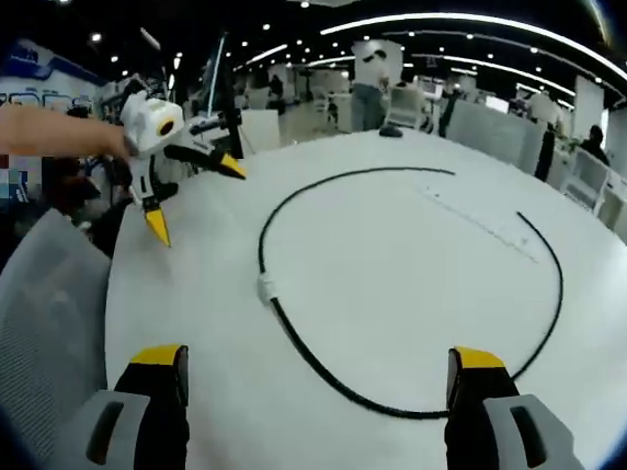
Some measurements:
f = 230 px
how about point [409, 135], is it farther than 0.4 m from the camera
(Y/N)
Y
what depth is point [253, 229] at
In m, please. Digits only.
0.307
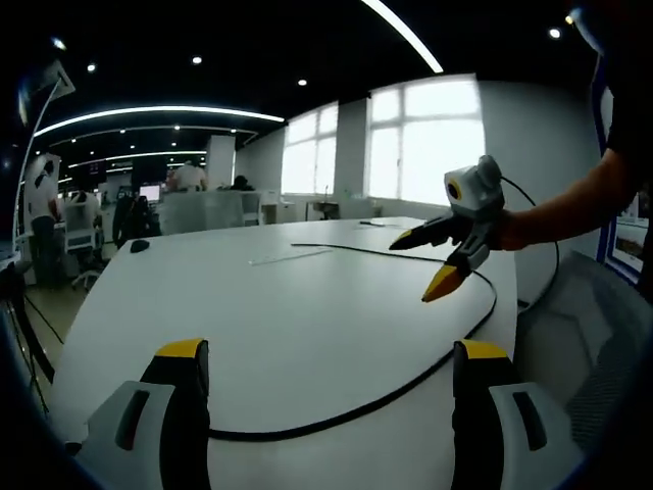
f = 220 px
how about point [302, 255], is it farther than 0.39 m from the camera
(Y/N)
Y
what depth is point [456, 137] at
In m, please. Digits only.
2.088
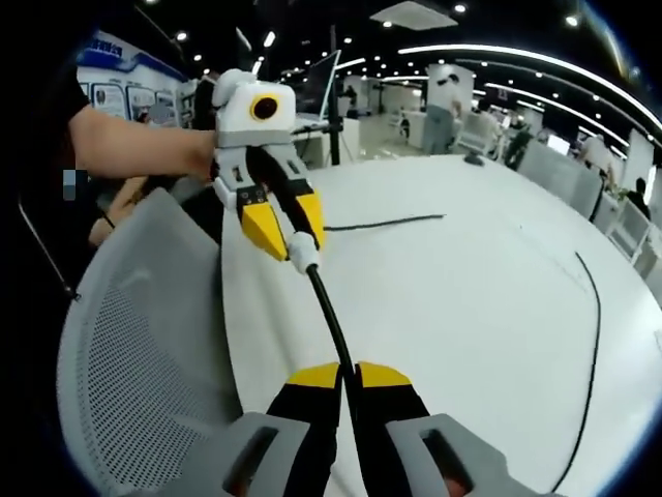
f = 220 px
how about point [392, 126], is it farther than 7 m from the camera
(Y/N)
N
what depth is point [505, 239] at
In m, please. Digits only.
0.343
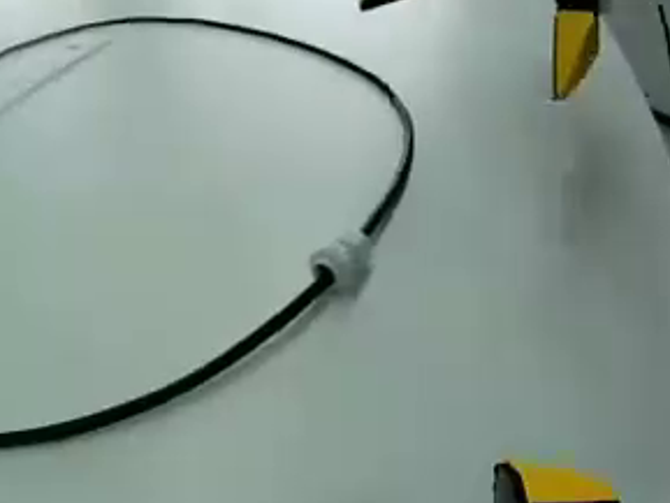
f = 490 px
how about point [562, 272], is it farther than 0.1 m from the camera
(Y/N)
Y
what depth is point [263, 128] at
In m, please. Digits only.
0.336
